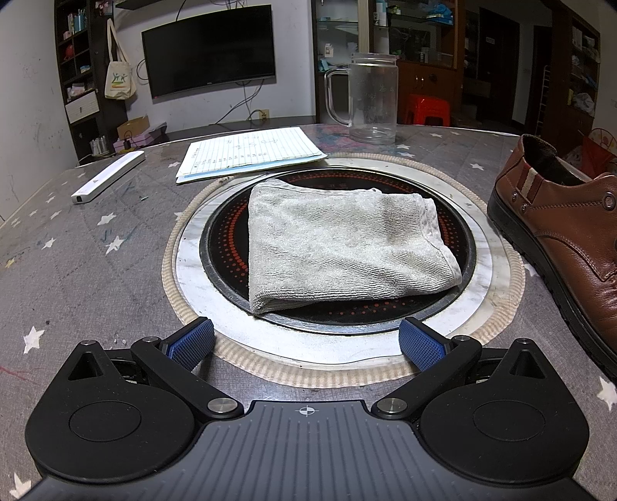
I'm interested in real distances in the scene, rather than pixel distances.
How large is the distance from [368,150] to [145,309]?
34.1 cm

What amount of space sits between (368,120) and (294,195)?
0.226 m

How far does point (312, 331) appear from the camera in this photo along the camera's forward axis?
152mm

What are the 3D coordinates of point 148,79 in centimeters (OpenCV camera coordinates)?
(-126.1, -138.3, 172.0)

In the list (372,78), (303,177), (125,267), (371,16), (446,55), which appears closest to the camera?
(125,267)

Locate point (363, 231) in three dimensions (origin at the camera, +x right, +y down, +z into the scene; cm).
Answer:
(4.1, -1.6, 20.9)

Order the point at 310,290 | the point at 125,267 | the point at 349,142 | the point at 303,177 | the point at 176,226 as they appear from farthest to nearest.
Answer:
the point at 349,142 → the point at 303,177 → the point at 176,226 → the point at 125,267 → the point at 310,290

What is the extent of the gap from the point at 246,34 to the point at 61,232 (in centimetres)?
211.4

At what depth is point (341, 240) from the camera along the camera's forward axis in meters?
0.203

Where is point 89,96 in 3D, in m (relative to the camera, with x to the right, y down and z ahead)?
(-1.627, -1.178, 1.438)

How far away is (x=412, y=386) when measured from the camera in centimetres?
6.7

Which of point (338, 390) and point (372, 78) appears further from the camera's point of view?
point (372, 78)

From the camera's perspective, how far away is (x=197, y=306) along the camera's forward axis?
0.168 m

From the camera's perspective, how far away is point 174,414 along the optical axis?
0.172 ft

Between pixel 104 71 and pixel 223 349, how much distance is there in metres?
2.448

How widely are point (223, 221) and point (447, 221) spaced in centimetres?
20.0

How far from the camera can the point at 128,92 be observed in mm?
1681

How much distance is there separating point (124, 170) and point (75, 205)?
0.101 metres

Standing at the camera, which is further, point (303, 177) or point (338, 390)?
point (303, 177)

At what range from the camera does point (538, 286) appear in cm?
16.0

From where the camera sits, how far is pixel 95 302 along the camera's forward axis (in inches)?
6.53

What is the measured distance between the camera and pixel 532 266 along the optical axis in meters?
0.175

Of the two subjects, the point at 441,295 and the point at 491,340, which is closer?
the point at 491,340
